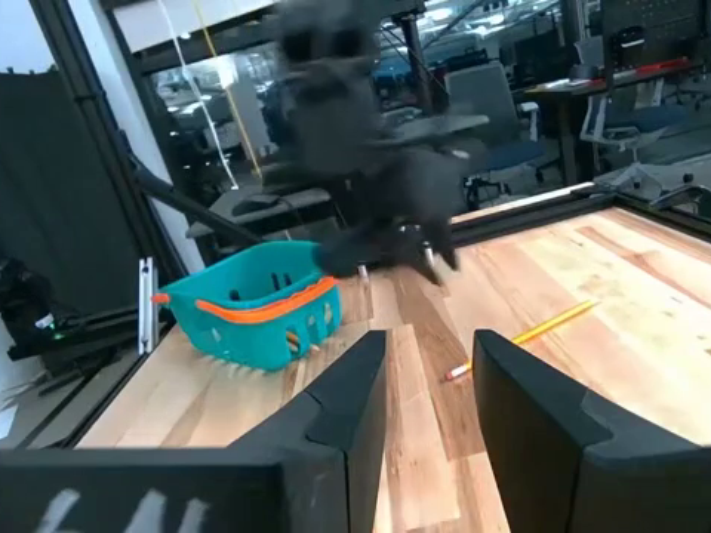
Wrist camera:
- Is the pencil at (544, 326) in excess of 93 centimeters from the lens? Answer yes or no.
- no
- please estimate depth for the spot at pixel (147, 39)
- 307.8 centimeters
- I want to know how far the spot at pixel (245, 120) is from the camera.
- 341.8 centimeters
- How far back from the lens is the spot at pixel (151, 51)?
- 322.0 centimeters
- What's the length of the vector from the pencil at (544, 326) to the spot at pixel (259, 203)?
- 91.0 centimeters
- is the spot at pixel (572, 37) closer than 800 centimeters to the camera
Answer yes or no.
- yes
